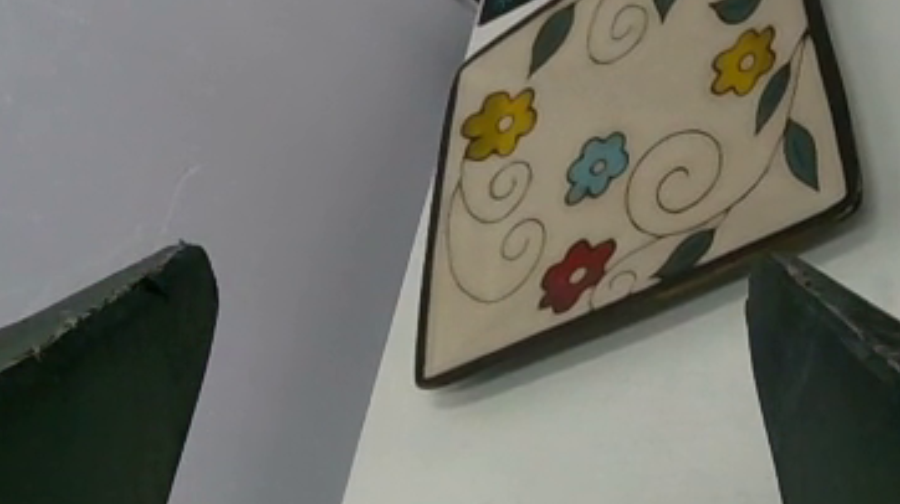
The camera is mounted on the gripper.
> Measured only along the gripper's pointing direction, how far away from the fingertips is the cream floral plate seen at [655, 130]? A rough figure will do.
8in.
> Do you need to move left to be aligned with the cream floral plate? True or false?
False.
